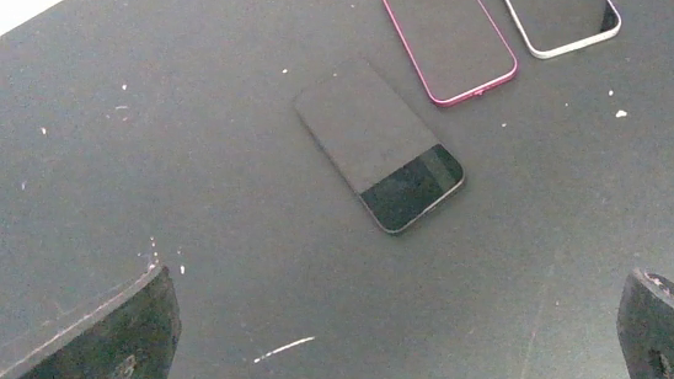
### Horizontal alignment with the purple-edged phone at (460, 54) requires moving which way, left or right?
Pretty sure it's right.

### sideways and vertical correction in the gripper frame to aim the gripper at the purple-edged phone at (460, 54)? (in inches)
You'd move 1.8in right and 1.5in down.

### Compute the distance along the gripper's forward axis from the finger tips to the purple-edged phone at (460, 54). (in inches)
11.6in in the pointing direction.

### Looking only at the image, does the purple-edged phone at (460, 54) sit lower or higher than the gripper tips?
In the image, the purple-edged phone at (460, 54) appears higher than the gripper tips.

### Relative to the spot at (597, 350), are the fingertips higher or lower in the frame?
The fingertips are higher in the frame.

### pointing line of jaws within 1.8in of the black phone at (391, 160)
no

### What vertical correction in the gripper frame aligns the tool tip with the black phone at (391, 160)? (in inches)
The gripper should go 3.9in down.

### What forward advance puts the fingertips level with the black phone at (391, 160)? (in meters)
Around 0.236m forward.

